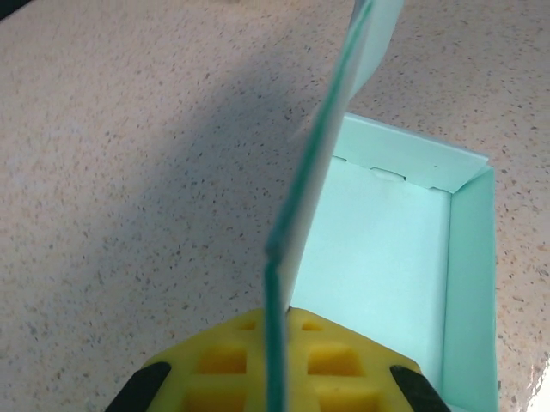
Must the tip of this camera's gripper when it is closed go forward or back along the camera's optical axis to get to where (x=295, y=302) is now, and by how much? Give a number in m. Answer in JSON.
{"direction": "forward", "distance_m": 0.114}

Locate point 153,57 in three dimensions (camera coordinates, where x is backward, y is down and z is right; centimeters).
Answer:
(-34.5, -15.4, -12.6)

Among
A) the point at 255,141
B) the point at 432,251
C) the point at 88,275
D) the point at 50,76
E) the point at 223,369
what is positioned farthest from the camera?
the point at 50,76

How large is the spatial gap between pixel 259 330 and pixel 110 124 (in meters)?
0.295

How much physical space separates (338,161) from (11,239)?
0.874 feet

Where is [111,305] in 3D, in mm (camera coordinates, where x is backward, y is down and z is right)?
(-235, 71, -116)

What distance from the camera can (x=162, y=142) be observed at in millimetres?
295

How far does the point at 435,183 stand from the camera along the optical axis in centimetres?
23.3

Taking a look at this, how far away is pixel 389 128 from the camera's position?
0.685 ft

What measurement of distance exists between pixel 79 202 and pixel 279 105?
0.623 feet

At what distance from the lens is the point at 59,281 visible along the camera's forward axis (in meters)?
0.247

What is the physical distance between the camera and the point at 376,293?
0.209 meters

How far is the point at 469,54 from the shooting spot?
0.995 feet

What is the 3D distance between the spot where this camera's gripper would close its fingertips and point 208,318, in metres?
0.146

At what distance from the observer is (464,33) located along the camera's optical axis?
315mm

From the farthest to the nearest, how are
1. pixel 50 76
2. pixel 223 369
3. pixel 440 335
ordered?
pixel 50 76, pixel 440 335, pixel 223 369

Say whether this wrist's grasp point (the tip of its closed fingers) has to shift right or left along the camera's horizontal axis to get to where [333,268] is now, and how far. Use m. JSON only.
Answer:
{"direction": "right", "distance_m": 0.037}

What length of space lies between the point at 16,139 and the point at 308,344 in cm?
36.3

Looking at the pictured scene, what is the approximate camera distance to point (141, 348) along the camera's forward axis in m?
0.221

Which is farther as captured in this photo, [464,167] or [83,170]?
[83,170]

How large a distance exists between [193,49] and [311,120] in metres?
0.156

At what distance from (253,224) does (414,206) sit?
11.6 centimetres

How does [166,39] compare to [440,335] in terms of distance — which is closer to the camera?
[440,335]

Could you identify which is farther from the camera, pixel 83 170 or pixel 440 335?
pixel 83 170

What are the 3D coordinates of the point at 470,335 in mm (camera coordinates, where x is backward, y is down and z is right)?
(-178, 70, 105)

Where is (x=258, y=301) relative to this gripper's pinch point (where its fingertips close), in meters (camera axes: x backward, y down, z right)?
(-0.134, 0.031, -0.013)

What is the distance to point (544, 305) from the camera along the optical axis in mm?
206
